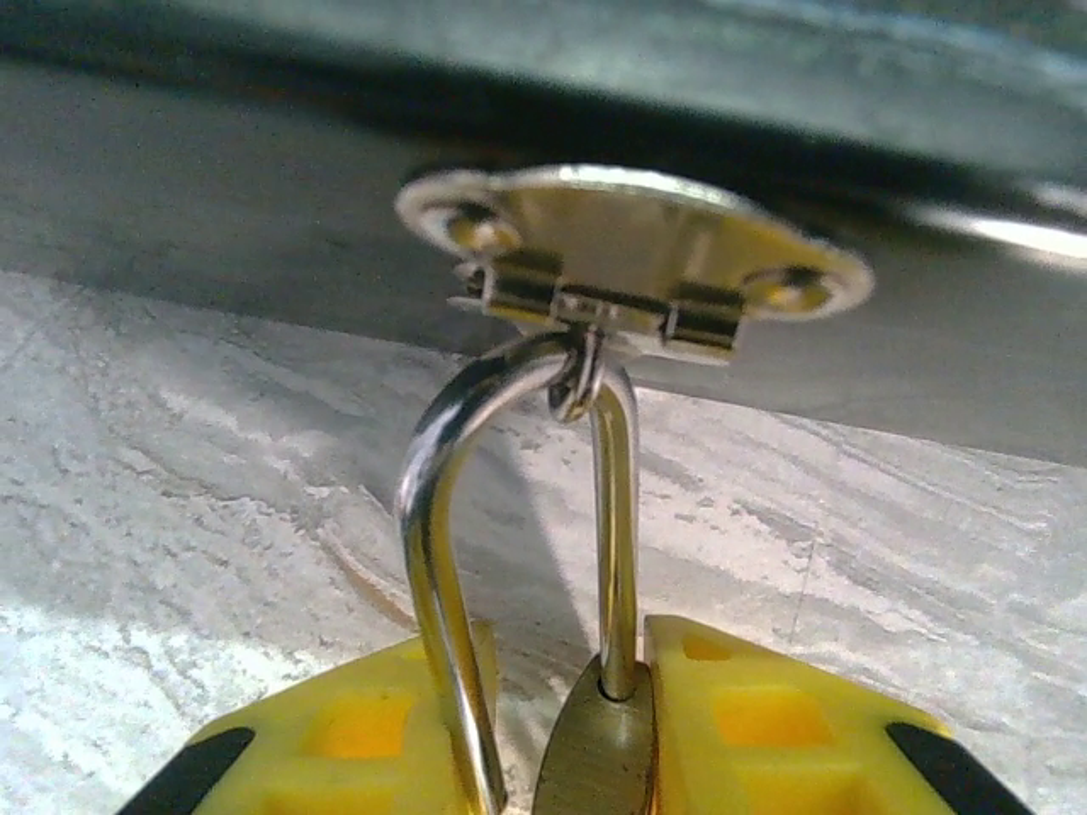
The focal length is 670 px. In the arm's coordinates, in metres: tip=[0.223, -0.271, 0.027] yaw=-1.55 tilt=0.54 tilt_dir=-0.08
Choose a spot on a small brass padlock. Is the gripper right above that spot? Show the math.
Small brass padlock: pixel (598, 759)
Going straight down, the gripper lands at: (555, 634)
Offset right in the picture ≈ 0.004 m
Offset up in the picture ≈ -0.010 m
Picture right, in the arm's axes = (cos(yaw), sin(yaw)) = (cos(-1.55), sin(-1.55)) = (0.021, -1.000)
Picture up, in the arm's axes = (-sin(yaw), cos(yaw)) = (1.000, 0.021)
Move = offset right × picture right + offset up × picture up = 0.004 × (0.021, -1.000) + (-0.010) × (1.000, 0.021) = (-0.010, -0.004) m
Target = tip + move = (0.223, -0.271) + (-0.010, -0.004) = (0.213, -0.275) m
Distance to move = √((-0.010)² + (-0.004)²) = 0.011 m
Lined up (within 0.02 m)? 0.011 < 0.02, so yes
